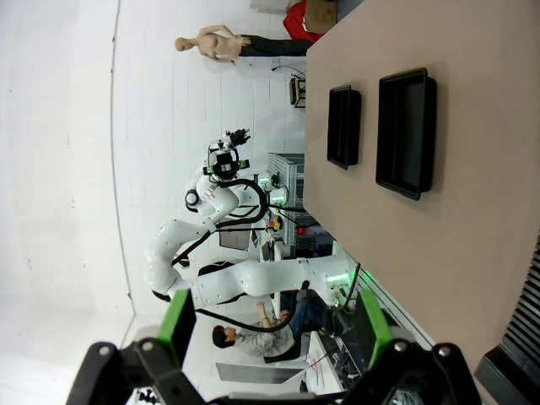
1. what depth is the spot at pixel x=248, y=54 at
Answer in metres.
Approximately 3.02 m
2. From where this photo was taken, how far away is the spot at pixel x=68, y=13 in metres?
Approximately 2.73 m
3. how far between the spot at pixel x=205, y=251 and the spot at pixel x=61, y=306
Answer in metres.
Approximately 2.61 m
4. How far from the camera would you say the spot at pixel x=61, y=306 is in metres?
Approximately 3.66 m
